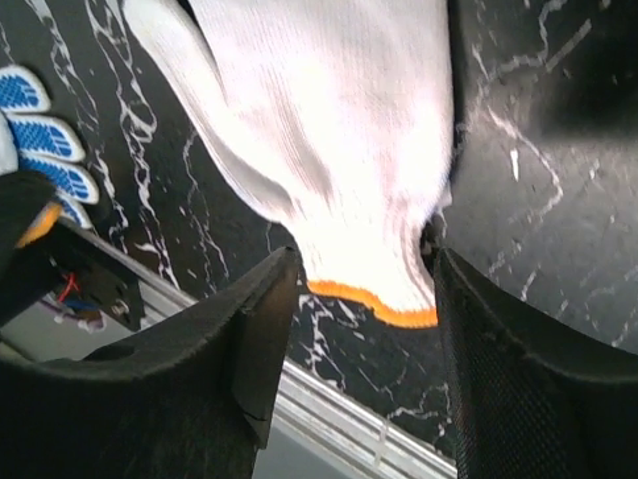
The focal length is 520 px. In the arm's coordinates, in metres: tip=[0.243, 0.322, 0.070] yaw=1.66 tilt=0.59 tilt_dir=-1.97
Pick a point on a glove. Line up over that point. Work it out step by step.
Glove: pixel (310, 79)
Spot straight below the gripper: (433, 183)
Gap right in the image: about -0.051 m
Gap up in the image: about 0.028 m
Image right, in the arm's axes = (cos(yaw), sin(yaw)) = (cos(1.66), sin(1.66)) = (-0.089, 0.996)
Image up, in the arm's axes = (-sin(yaw), cos(yaw)) = (-0.996, -0.089)
Move = gap right * image right + gap up * image up = -0.051 * (-0.089, 0.996) + 0.028 * (-0.996, -0.089) = (-0.023, -0.053) m
New position = tip + move = (0.243, 0.322) + (-0.023, -0.053) = (0.220, 0.269) m
Length of the move = sqrt((-0.023)^2 + (-0.053)^2) = 0.058 m
Lined up to begin with (within 0.02 m)? 0.058 >= 0.02, so no
